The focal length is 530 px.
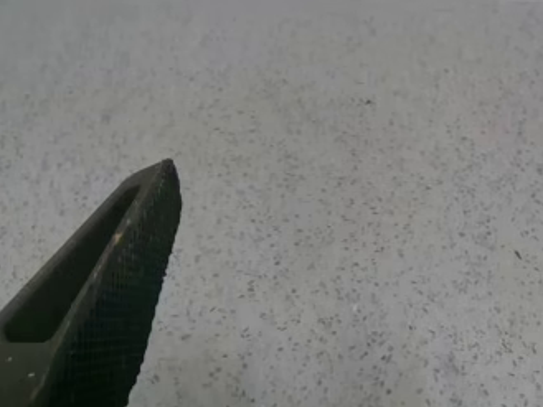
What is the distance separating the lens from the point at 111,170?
40.2 cm

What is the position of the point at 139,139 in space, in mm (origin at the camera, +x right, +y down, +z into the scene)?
(-101, -50, 427)

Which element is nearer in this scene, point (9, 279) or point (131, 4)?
point (9, 279)

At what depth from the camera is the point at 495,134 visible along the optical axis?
1.359 ft

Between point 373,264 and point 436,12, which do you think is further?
point 436,12

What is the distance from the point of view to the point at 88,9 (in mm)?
589

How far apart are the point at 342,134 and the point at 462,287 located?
0.16m

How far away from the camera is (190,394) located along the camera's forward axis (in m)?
0.28

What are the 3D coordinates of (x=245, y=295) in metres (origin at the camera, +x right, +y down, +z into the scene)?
(-0.014, 0.054, 0.317)

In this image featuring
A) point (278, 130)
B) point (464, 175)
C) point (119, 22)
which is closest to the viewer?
point (464, 175)

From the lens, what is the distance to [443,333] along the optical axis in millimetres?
290

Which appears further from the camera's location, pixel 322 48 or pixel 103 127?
pixel 322 48

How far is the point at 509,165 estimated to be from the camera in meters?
0.39

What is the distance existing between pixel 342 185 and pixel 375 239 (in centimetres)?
5.5

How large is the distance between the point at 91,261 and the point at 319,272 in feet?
0.79

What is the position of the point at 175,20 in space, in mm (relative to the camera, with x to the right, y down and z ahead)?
(-97, -190, 567)

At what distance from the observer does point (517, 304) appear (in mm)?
301

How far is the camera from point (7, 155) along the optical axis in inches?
16.52

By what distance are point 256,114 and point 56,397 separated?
385 mm

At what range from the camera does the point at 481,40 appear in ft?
1.71

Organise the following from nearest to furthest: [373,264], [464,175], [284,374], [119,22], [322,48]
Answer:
[284,374]
[373,264]
[464,175]
[322,48]
[119,22]

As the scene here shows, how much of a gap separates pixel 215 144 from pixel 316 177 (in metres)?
0.09

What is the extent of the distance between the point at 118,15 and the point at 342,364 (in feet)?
1.49
